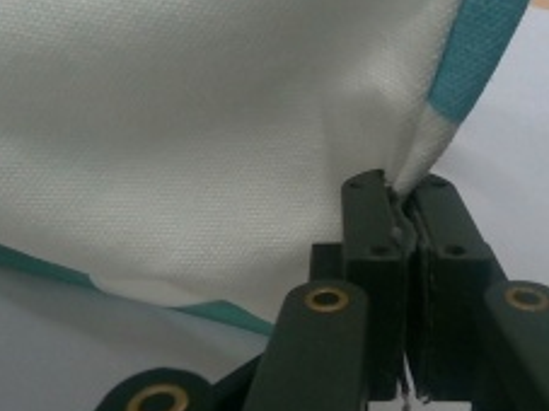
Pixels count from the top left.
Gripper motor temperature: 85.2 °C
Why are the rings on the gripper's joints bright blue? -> They're gold-coloured, not blue.
Relative to the camera, is the spot at pixel <233, 78> farther off than the teal edge strip located at <484, 10>? (Y/N) -> Y
Give an estimate of the distance between the teal edge strip located at <484, 10> and the spot at pixel <192, 151>. I need it in centimetres. Leave out the unit. -> 7.5
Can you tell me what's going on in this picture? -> A dark two-fingered gripper is pinching a piece of off-white woven material with teal edging above a pale surface.
From this vantage point, how far off is the spot at pixel <83, 136> in centimetres? Leave out the unit. -> 13.0
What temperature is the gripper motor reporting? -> 85.2 °C
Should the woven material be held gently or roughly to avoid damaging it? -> Gently
